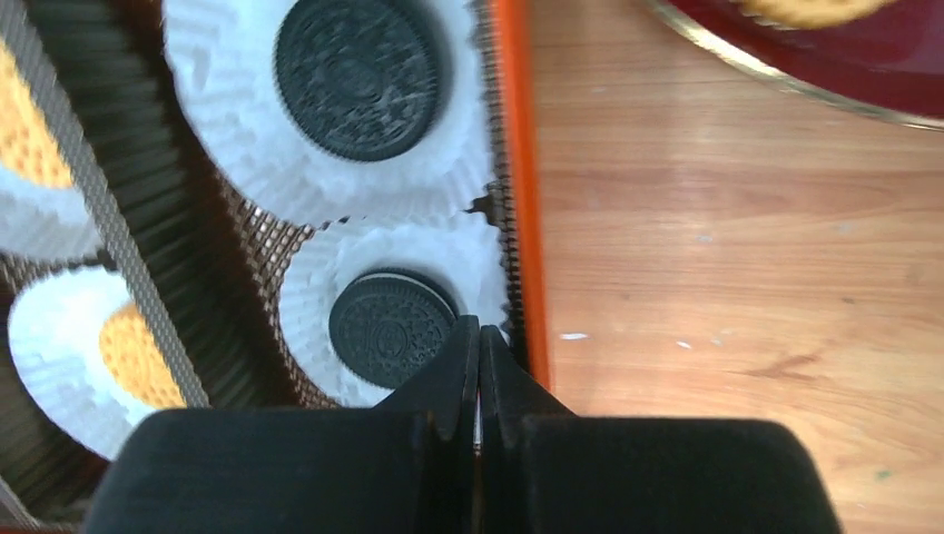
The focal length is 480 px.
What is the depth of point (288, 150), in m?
0.141
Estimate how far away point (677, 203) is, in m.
0.146
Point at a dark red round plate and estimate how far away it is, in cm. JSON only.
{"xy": [866, 63], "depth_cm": 11.9}
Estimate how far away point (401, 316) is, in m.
0.152
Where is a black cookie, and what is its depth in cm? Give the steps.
Location: (359, 67)
Edges: (277, 80), (440, 80)
Size in pixels = 440 − 277 = 163 px
Actual size ≈ 4.4 cm
Depth = focal length × actual size / size in pixels = 480 × 4.4 / 163 = 13.0 cm
